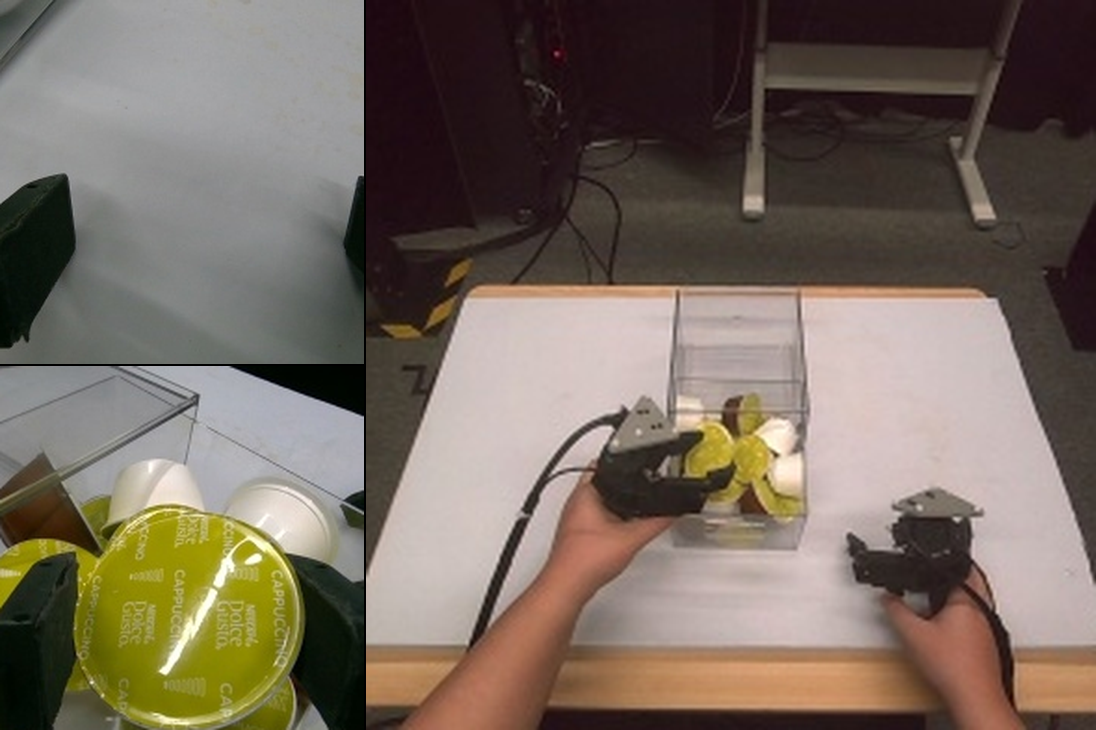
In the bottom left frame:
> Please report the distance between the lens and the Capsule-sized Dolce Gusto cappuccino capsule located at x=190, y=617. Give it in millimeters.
About 84 millimeters
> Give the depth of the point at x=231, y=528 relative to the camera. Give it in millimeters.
About 90 millimeters
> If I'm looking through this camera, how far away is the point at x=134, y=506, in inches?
About 6.9 inches
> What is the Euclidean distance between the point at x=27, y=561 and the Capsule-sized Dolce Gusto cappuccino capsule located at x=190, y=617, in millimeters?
About 65 millimeters
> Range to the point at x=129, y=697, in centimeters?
About 8.0 centimeters
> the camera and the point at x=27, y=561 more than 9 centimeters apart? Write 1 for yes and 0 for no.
1
